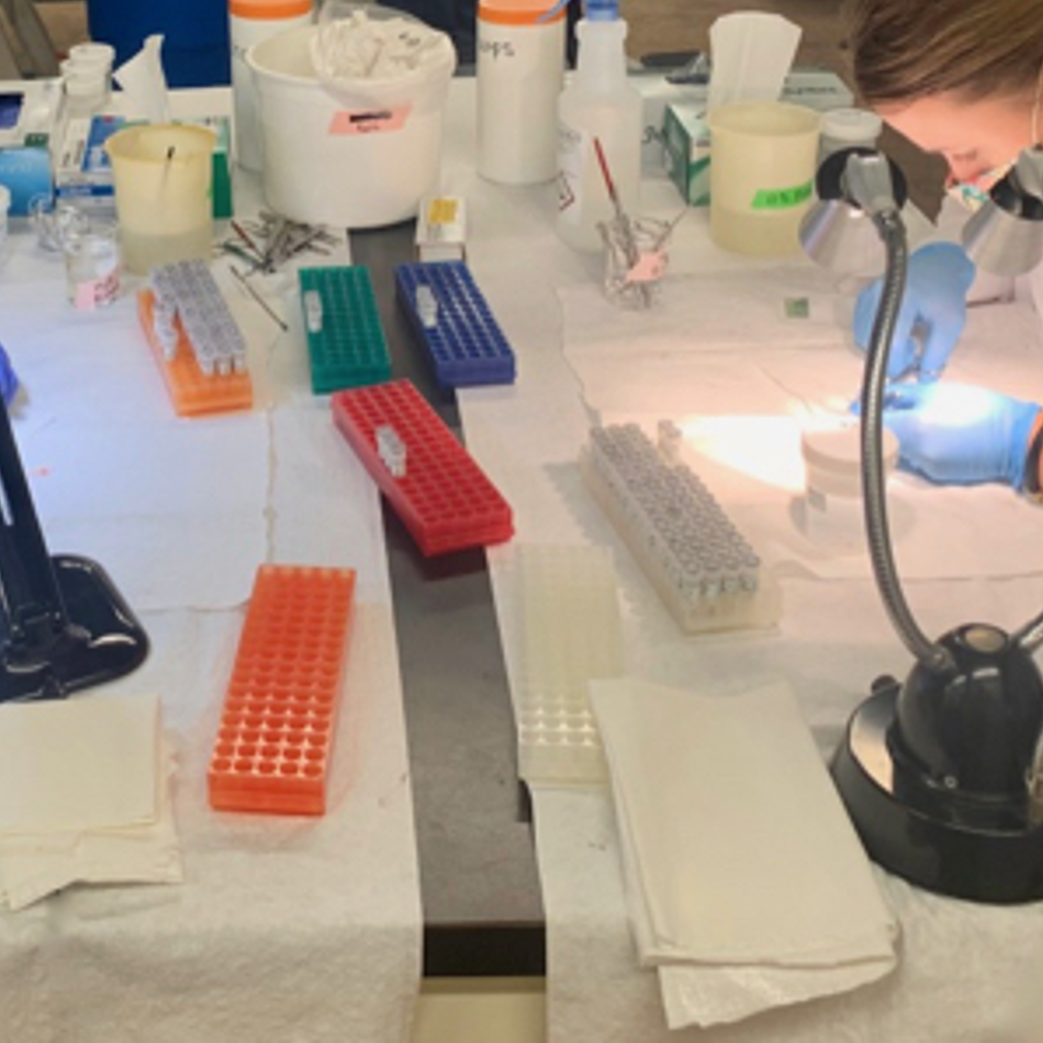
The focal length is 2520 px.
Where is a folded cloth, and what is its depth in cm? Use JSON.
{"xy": [736, 852], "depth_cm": 121.3}
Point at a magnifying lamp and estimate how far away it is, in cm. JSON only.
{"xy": [981, 684], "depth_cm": 118.2}
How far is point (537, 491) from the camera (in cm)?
154.5
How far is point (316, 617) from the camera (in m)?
1.39
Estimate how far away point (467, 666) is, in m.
1.37
